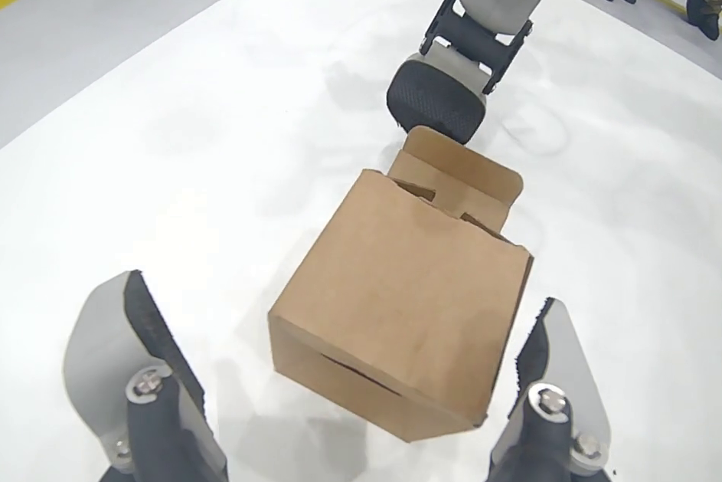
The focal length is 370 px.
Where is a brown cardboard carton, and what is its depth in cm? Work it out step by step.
Pixel: (393, 318)
Endpoints: (322, 232), (509, 332)
Span in pixels = √((509 - 322)² + (332 - 232)²) = 212 px
True span ≈ 7.9 cm
Distance = focal length × true span / span in pixels = 370 × 7.9 / 212 = 13.8 cm
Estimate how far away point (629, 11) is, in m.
1.88
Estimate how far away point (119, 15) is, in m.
1.28
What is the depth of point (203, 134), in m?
0.26
